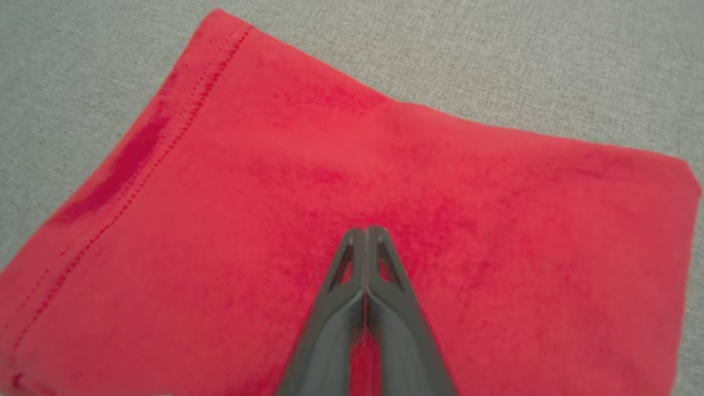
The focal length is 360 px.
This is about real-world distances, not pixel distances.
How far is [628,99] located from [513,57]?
6.0 centimetres

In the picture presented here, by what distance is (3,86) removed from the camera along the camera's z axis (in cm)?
19.7

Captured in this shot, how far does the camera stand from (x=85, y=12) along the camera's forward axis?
0.22 metres

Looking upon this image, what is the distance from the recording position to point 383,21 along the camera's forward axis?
8.15 inches

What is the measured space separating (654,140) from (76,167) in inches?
10.96

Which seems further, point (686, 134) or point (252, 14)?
point (252, 14)

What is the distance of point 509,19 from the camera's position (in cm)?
20.8

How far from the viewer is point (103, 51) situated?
20.3 cm

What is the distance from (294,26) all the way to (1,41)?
18.5 cm

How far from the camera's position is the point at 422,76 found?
0.613 ft

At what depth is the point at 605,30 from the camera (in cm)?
20.4

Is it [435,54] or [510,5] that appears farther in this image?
[510,5]

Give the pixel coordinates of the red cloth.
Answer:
(468,165)

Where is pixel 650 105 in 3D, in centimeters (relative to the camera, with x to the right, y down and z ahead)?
(15.0, -4.7, 17.8)

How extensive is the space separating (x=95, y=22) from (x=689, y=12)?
0.37m

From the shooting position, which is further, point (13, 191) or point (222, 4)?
point (222, 4)

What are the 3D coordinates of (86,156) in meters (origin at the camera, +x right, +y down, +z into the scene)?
(-0.130, -0.021, 0.174)

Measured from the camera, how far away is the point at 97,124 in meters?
0.18
